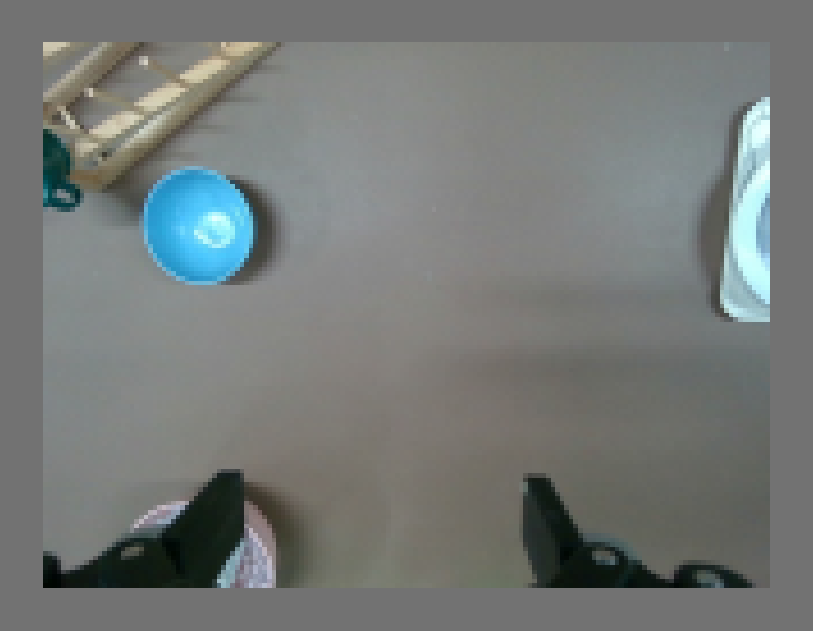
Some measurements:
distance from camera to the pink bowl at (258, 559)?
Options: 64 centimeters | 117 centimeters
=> 64 centimeters
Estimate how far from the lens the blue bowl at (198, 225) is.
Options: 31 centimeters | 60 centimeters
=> 60 centimeters
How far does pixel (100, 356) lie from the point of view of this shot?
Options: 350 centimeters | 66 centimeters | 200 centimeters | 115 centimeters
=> 66 centimeters
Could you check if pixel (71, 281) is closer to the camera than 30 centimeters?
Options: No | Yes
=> No
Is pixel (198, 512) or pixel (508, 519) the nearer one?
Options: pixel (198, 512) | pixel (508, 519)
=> pixel (198, 512)
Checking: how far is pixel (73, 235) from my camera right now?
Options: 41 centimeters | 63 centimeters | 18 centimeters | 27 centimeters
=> 63 centimeters
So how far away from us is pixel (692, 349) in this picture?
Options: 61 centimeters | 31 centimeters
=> 61 centimeters
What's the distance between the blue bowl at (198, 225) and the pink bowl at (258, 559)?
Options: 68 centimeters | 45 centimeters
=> 45 centimeters
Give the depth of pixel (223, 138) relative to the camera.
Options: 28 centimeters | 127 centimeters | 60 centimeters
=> 60 centimeters
